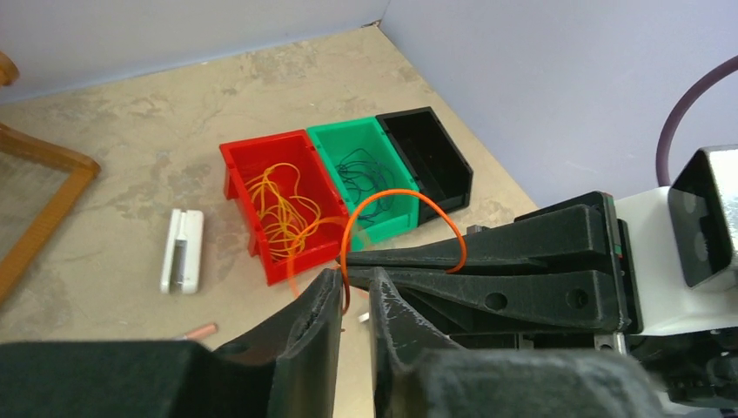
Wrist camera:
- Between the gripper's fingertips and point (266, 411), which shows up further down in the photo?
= point (266, 411)
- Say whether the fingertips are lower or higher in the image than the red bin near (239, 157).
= lower
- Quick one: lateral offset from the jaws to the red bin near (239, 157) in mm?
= 166 to the left
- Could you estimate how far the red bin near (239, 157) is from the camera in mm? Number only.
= 480
